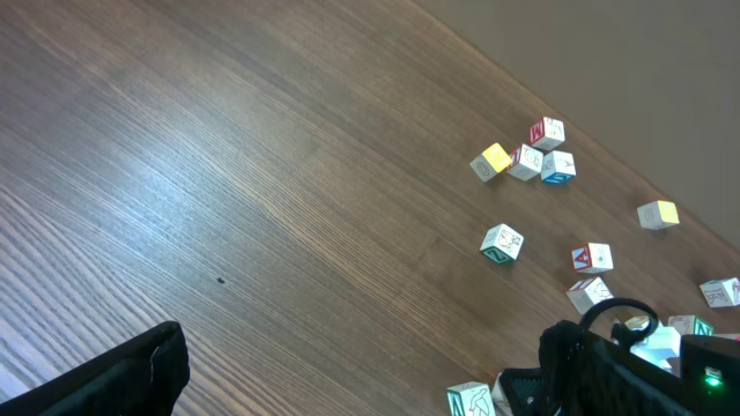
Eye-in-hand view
The green-faced cube located at <504, 240> is the destination. Which way should the pale wooden cube located at <656, 213> be pushed: left or right? -> left
Does the green-faced cube located at <504, 240> come in wider than 0.9in? -> yes
Along the camera's axes, how far is it from the green-faced cube located at <504, 240> to the white cube located at <590, 290> in each of left/right, up/down and forward/back? -> right 3.9in, down 2.2in, forward 0.4in
On screen, must the pale wooden cube located at <656, 213> move down or up to reach the white cube located at <590, 290>? -> down
